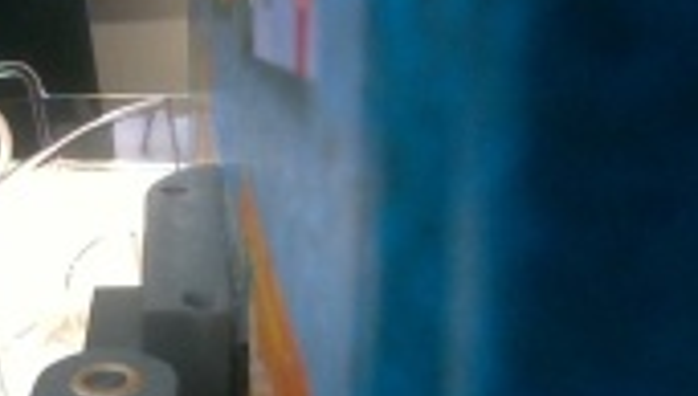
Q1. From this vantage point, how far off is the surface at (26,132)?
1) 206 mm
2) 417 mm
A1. 2

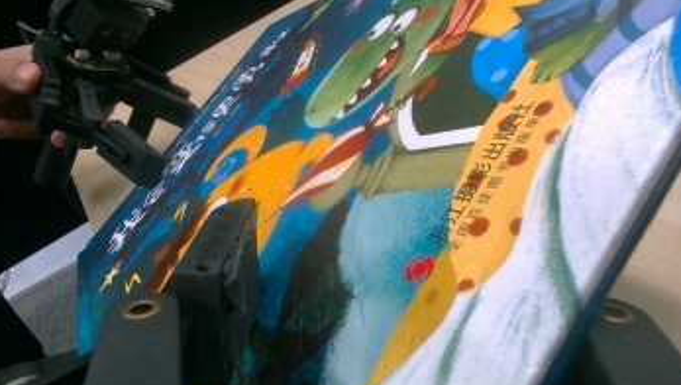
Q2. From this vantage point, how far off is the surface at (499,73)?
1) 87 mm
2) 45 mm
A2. 1

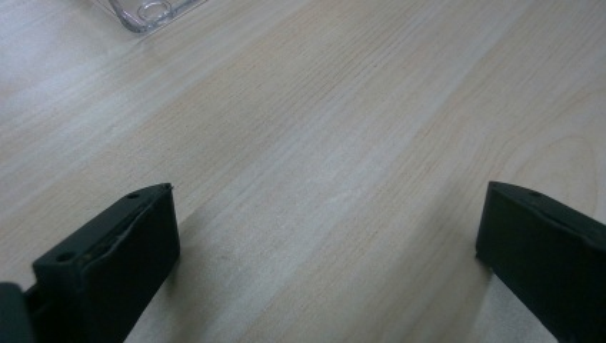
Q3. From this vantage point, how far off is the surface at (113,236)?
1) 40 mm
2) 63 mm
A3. 2

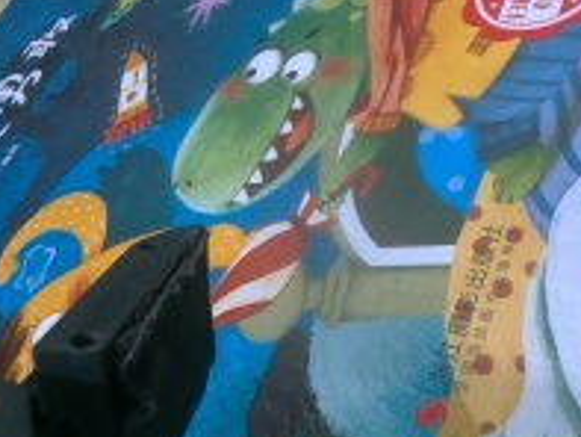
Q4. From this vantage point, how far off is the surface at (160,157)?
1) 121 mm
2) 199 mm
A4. 2

